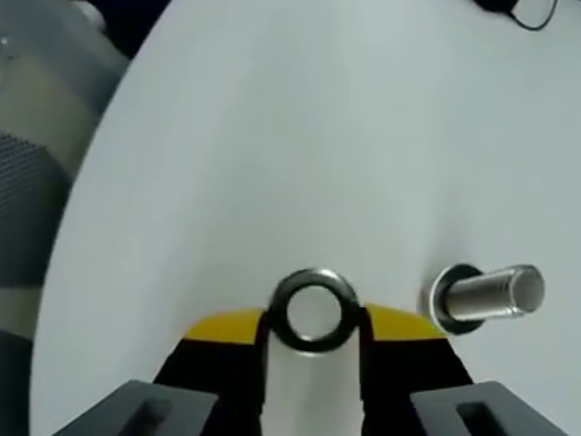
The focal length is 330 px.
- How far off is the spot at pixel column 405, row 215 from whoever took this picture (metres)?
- About 0.171 meters.
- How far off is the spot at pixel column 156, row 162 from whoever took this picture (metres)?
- About 0.182 meters.
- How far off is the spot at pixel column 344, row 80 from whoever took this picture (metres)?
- About 0.196 meters.
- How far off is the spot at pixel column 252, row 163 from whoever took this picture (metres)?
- About 0.181 meters.
